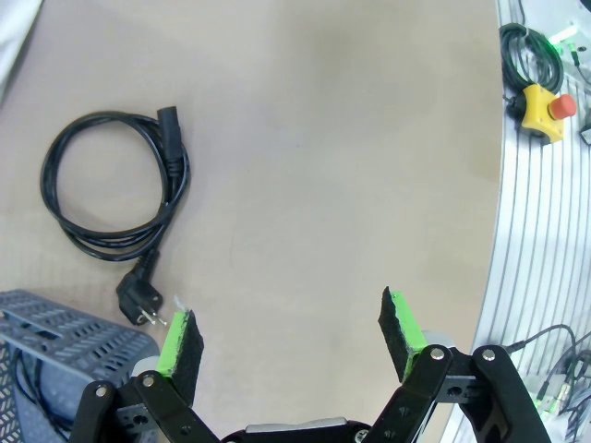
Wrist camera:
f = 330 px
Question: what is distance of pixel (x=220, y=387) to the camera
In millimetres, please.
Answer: 289

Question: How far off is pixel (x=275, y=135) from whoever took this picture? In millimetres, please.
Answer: 296

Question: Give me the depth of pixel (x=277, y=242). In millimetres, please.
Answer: 294

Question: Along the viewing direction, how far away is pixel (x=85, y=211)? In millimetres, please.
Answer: 285

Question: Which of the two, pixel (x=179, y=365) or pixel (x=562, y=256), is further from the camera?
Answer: pixel (x=562, y=256)

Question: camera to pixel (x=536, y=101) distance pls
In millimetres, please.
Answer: 408

